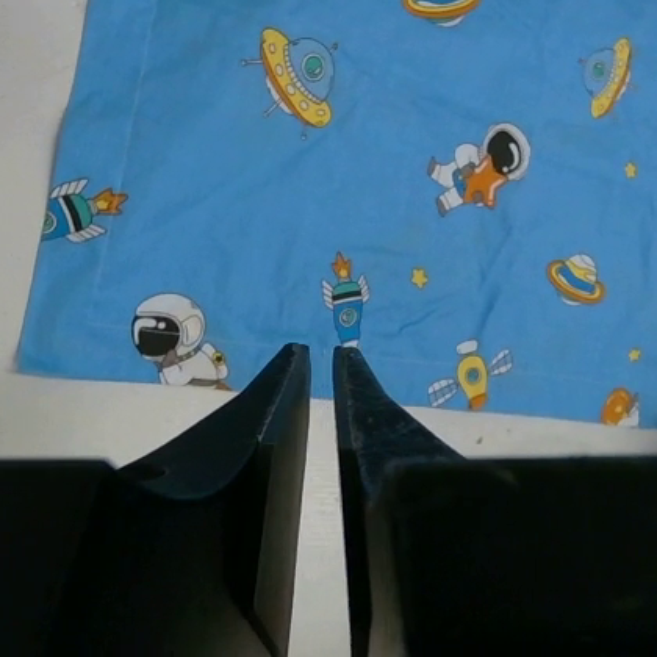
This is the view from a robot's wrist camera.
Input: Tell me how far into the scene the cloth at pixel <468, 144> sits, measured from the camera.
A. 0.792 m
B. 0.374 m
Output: B
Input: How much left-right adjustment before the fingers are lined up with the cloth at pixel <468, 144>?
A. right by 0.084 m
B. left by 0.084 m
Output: A
